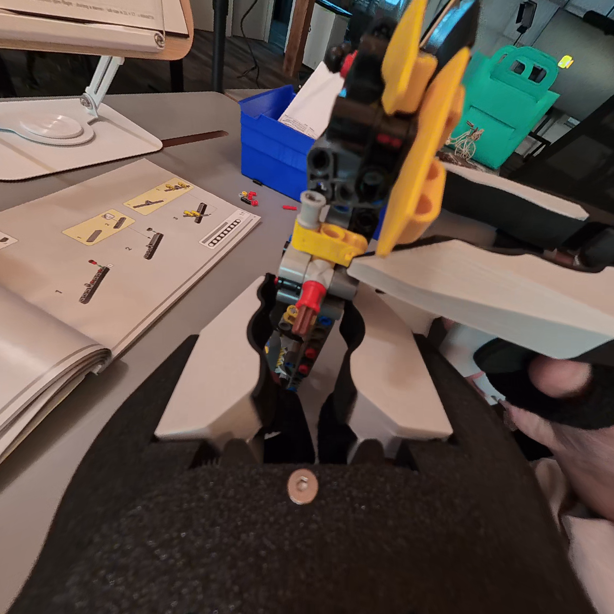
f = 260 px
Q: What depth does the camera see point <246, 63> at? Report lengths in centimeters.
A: 342
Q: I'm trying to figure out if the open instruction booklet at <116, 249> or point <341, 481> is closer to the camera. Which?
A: point <341, 481>
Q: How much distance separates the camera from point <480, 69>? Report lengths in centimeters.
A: 90
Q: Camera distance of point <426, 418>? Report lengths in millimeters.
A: 66
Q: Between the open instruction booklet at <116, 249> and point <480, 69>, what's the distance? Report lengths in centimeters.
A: 128
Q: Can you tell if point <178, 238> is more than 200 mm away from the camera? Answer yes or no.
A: Yes.
